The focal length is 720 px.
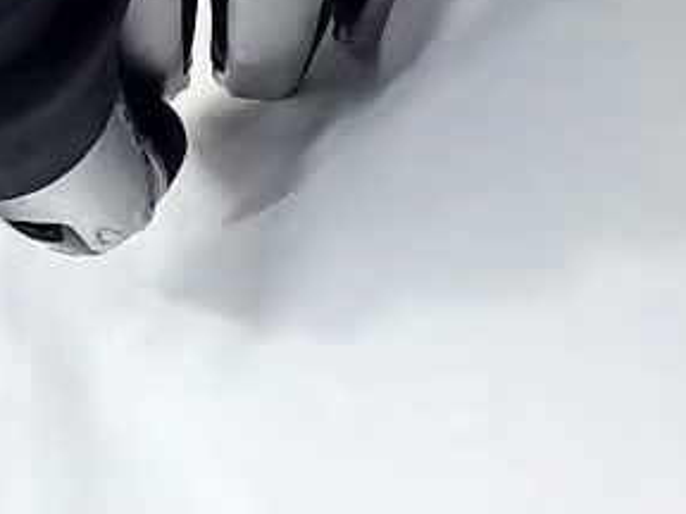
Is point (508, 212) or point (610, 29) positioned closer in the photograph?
point (610, 29)

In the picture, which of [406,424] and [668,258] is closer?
[668,258]

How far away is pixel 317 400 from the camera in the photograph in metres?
0.122

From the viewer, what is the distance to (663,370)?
82 mm

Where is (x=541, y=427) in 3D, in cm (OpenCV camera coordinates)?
(2.2, 1.9, 9.3)

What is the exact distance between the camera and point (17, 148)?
70 millimetres

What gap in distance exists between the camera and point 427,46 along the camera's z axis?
8.9cm

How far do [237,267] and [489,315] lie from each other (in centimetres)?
5.3

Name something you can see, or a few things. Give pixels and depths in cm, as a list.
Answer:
- white duvet (491, 367): 9.8 cm

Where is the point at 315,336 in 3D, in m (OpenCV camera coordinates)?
(-0.005, 0.013, 0.121)

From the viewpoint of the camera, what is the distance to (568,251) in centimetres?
8.9

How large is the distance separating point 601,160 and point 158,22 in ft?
0.199

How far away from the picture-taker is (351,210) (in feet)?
0.371

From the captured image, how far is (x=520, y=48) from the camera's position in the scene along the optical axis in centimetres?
7.4

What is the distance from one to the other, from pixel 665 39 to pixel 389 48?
0.136ft

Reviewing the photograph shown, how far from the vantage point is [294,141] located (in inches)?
4.75

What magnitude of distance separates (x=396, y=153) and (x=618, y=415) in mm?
41

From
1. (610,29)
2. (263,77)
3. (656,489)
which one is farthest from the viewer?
(263,77)
